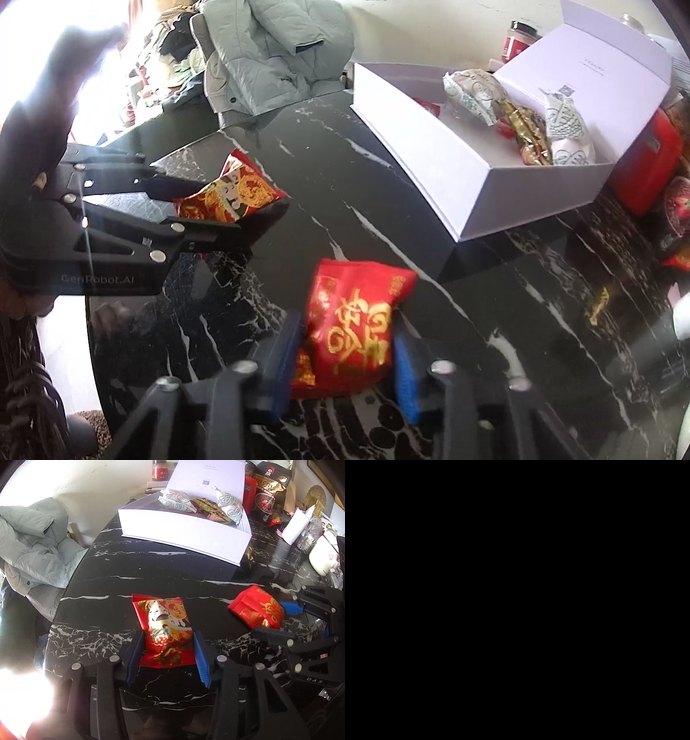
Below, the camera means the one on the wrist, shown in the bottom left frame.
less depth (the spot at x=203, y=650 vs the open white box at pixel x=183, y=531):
spot at x=203, y=650
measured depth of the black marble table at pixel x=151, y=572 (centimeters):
18
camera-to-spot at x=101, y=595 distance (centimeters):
16
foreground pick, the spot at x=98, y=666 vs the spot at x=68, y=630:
spot at x=98, y=666
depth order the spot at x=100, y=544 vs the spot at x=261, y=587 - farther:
spot at x=100, y=544
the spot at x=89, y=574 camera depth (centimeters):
18
